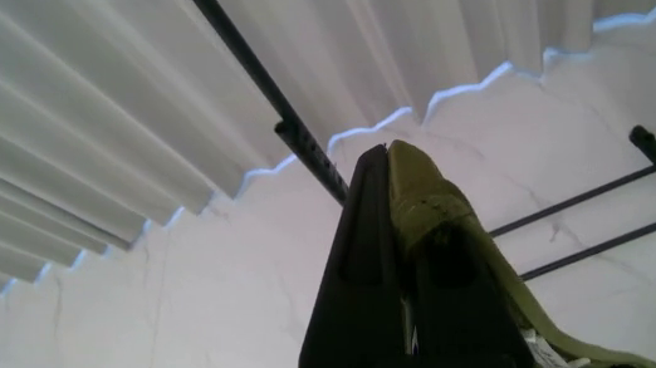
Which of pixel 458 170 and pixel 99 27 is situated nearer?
pixel 99 27

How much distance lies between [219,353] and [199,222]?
53.7 cm

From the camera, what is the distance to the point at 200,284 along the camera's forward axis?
1501 millimetres

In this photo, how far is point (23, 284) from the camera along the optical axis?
1.941 meters

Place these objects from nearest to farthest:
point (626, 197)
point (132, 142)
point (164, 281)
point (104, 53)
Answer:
point (626, 197), point (104, 53), point (132, 142), point (164, 281)

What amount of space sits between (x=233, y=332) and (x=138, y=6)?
0.993 m

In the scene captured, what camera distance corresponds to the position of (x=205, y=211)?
167.2cm

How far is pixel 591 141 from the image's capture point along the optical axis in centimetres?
112.3

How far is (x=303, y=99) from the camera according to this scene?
1.382m

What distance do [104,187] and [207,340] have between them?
665mm

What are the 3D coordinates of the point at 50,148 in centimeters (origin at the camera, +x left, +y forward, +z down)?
(88.9, 135.6, -11.5)

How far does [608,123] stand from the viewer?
1.126 metres

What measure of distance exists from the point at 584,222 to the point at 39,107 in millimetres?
1547

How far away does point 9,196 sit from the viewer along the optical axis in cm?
147.1

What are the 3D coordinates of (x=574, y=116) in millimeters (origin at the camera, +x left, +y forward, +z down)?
(-758, 1186, -208)

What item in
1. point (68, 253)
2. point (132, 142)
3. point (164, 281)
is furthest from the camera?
point (68, 253)

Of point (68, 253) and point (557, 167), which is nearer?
point (557, 167)

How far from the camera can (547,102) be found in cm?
125.3

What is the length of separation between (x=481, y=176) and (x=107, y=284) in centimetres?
150.7

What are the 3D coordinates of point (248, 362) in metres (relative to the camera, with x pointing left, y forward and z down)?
(0.238, 1.265, 0.540)

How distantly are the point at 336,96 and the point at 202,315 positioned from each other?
2.888 ft

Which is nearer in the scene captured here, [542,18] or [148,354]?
[542,18]

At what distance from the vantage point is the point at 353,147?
151.2 cm
